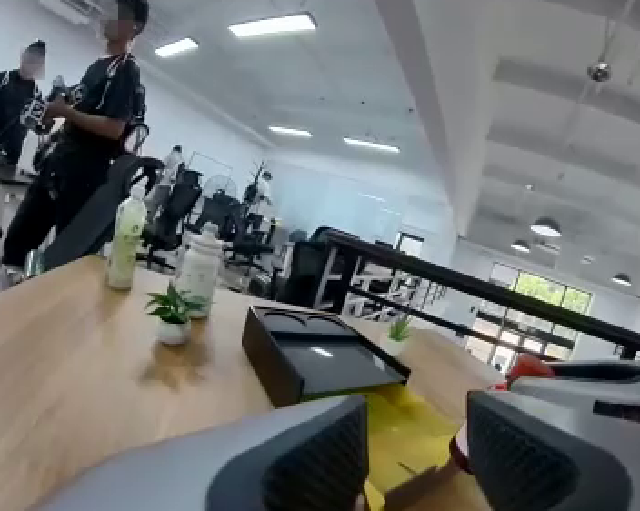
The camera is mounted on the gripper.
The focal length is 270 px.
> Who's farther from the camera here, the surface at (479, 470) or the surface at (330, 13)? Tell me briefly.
Farther: the surface at (330, 13)
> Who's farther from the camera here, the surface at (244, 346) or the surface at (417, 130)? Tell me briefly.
Farther: the surface at (417, 130)
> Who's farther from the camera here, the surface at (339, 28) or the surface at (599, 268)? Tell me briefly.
Farther: the surface at (599, 268)
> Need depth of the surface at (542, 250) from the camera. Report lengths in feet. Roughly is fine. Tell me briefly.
The surface at (542, 250) sits about 14 ft away.
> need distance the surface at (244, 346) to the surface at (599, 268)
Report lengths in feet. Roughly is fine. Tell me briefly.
My estimate is 21 ft.
